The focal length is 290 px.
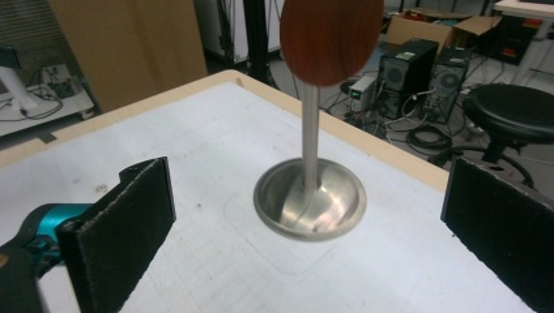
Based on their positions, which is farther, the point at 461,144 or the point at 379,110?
the point at 379,110

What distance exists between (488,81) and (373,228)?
2.27m

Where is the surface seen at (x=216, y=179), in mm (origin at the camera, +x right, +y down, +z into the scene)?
(-88, 34, 415)

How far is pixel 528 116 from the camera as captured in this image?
0.86 m

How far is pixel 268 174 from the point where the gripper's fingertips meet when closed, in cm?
30.1

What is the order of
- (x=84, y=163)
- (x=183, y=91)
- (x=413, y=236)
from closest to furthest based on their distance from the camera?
(x=413, y=236)
(x=84, y=163)
(x=183, y=91)

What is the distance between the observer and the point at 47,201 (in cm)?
39.7

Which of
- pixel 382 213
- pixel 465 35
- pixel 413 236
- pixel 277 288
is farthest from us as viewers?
pixel 465 35

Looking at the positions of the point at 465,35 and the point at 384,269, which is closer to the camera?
the point at 384,269

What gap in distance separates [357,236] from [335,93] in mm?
1838

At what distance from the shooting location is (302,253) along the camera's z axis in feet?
1.03

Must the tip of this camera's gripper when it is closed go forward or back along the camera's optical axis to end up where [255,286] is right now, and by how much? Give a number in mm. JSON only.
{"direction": "forward", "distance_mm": 176}

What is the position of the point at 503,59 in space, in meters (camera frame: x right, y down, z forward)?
(1.835, -0.783, 2.279)

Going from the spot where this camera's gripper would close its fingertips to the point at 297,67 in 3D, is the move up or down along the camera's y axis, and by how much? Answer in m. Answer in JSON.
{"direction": "up", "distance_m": 0.090}

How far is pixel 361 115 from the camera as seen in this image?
1710mm

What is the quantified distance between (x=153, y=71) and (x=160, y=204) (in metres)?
2.01

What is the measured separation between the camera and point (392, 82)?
1587mm

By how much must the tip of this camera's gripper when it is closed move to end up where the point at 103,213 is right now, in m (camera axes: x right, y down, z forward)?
(-0.046, 0.006, -0.052)

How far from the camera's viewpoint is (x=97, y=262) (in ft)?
0.19

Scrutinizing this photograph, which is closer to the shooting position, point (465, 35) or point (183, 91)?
point (183, 91)

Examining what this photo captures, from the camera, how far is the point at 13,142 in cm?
165.2

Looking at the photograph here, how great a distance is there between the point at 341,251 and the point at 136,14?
72.36 inches

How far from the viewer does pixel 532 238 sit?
5.8cm

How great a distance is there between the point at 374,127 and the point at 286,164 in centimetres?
133.1

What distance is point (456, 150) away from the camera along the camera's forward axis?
124.0 cm

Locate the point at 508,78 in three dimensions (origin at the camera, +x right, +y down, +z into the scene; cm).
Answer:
(167.1, -55.6, 202.8)

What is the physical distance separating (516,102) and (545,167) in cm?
67.5
